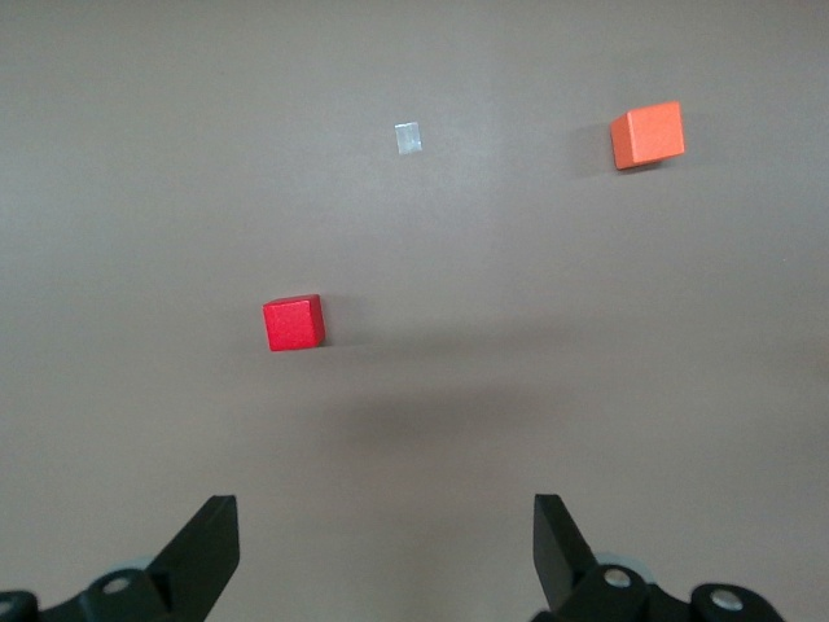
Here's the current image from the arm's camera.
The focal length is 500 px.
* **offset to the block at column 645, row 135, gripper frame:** right by 225 mm, up by 206 mm, forward by 328 mm
